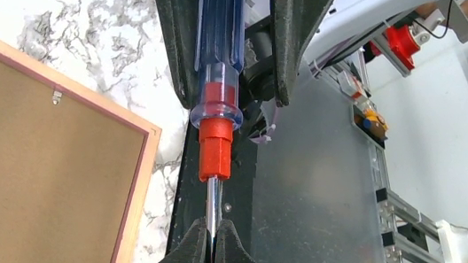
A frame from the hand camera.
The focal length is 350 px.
1. what's the forward distance to the screwdriver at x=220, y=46 from the fingertips along the gripper's axis
Measure in mm. Return JSON.
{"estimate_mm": 52}
